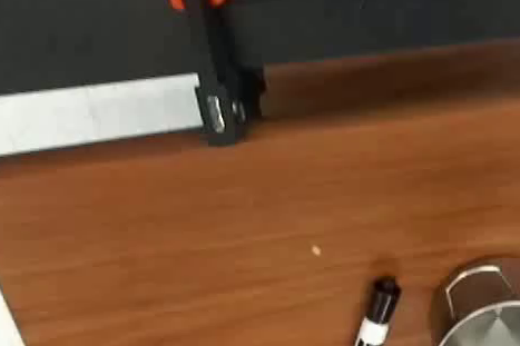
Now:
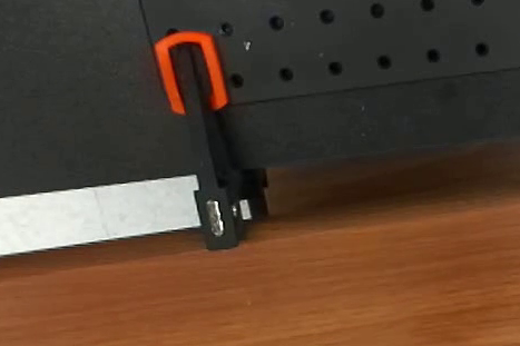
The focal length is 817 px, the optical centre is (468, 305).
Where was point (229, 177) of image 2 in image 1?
[229, 76]
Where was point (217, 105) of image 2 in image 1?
[216, 1]
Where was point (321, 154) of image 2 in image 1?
[318, 54]
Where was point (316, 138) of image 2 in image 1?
[314, 38]
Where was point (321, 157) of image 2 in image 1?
[318, 57]
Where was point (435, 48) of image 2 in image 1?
out of view
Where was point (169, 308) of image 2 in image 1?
[173, 206]
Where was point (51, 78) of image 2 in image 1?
out of view
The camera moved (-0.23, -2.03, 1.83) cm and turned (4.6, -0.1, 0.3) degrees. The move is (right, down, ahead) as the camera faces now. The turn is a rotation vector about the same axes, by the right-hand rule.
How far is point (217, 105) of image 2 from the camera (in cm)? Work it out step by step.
Same point in image 1: (216, 1)
Lens distortion: small
Corrected for the turn = (216, 1) rotated by (-4.6, 0.1, -0.3) degrees = (223, 75)
Parallax in y = 75 - 105 = -30 px
Pixels from centre = 75 - 305 = -230 px
Depth = (focal length · move down - pixels from centre · move ahead) / parallax = (817 · (-2.03) - (-230) · 1.83) / (-30) = (-1658.51 - (-420.9)) / (-30) = -1237.61 / (-30) = 41.3 cm
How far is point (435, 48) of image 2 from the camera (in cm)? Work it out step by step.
Same point in image 1: out of view, so can't triangulate
Depth ≈ 42.4 cm
